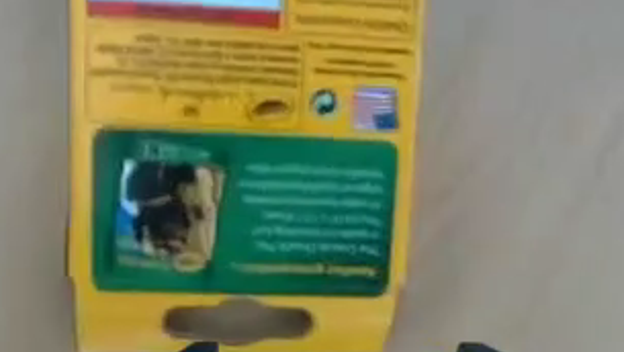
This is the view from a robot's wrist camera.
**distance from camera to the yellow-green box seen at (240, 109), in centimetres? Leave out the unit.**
12.9

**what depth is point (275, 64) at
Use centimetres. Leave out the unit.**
13.1

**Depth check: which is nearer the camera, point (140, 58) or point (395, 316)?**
point (140, 58)

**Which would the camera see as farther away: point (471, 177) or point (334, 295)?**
point (471, 177)

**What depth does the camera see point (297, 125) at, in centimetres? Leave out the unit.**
13.1

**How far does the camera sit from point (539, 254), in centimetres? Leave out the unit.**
16.0

